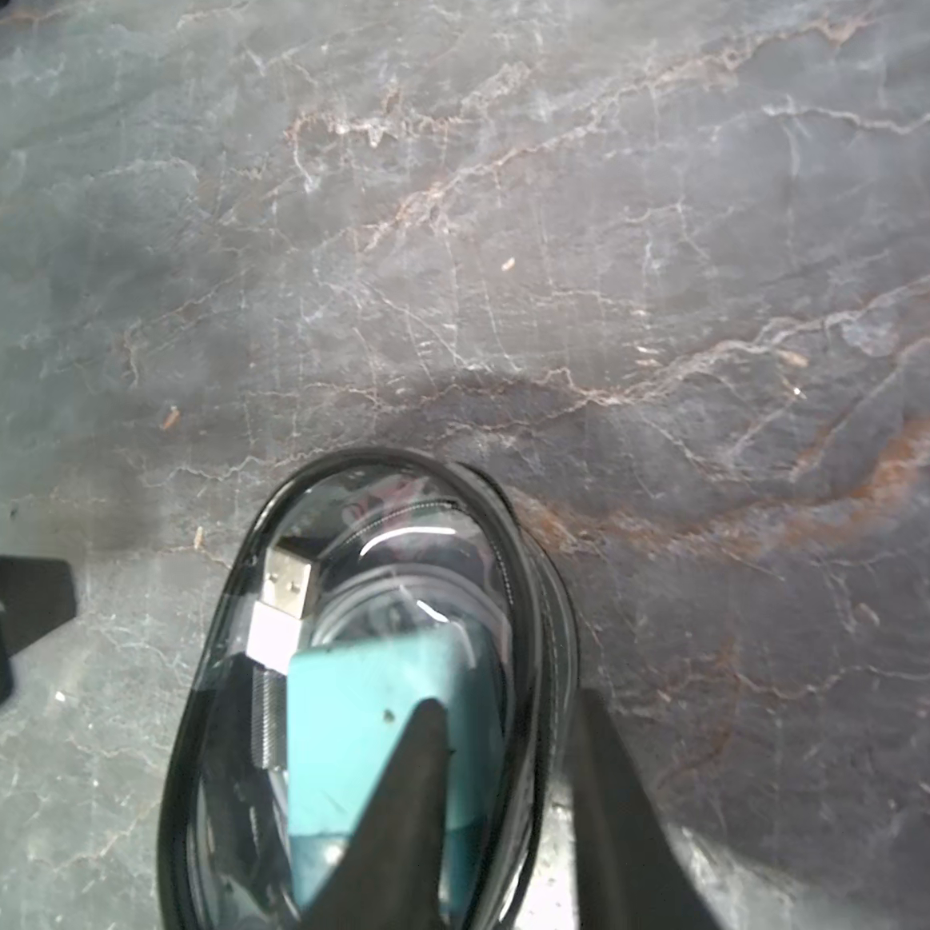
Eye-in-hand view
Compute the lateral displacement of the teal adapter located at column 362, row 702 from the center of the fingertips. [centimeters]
From here, 2.8 cm left.
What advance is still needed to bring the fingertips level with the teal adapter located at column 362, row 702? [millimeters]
Approximately 10 mm.
